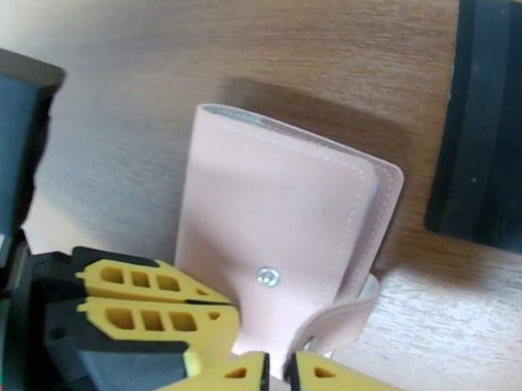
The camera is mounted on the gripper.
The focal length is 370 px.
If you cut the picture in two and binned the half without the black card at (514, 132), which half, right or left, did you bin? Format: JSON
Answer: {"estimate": "left"}
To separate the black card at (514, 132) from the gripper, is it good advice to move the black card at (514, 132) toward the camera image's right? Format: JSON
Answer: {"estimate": "yes"}
